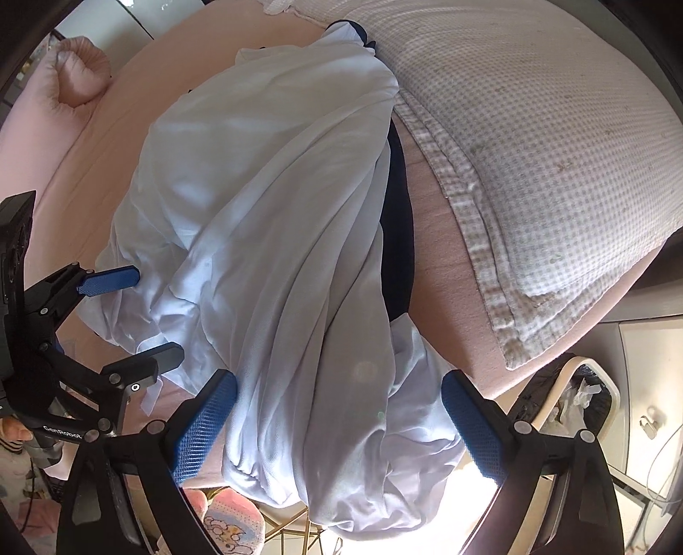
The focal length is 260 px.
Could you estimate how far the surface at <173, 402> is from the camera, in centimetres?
About 16.6 cm
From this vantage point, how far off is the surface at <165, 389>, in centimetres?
About 17.0 cm
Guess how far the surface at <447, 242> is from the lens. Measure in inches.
About 5.1 in
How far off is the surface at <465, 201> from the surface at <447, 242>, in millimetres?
About 25 mm
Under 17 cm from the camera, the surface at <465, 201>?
Yes
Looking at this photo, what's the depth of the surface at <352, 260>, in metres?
About 0.131 m
